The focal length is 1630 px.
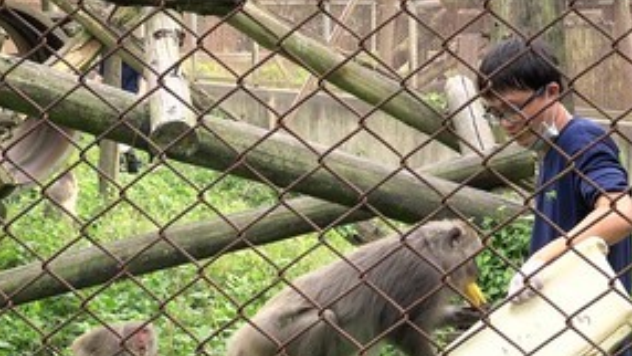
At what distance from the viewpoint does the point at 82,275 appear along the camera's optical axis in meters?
7.64

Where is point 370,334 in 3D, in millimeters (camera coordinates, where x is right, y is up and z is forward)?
(236, -685, 7158)

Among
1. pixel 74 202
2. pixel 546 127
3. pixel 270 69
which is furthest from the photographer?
pixel 270 69

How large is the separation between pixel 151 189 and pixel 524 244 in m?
6.51

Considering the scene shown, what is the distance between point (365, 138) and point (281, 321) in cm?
1312

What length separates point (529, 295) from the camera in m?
3.31

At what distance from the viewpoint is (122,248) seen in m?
7.59

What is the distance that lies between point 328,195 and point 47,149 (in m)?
2.70

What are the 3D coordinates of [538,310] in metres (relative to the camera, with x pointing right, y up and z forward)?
(0.44, -0.27, 3.31)

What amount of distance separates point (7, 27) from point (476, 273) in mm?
2781

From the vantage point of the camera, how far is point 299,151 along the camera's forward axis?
7.12 meters

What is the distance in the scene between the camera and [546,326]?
330 centimetres

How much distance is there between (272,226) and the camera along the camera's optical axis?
25.6ft

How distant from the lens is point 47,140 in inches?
363

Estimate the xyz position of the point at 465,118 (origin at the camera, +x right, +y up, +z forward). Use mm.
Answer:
(725, 290, 8090)

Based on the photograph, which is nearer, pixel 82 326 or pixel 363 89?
pixel 363 89

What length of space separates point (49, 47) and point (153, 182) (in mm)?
6984

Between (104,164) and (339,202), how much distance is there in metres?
6.61

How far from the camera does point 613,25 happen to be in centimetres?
1431

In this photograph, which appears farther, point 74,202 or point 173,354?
point 74,202

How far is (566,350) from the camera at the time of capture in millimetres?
3318

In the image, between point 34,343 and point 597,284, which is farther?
point 34,343

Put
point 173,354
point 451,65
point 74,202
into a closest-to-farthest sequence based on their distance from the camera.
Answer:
point 173,354, point 74,202, point 451,65
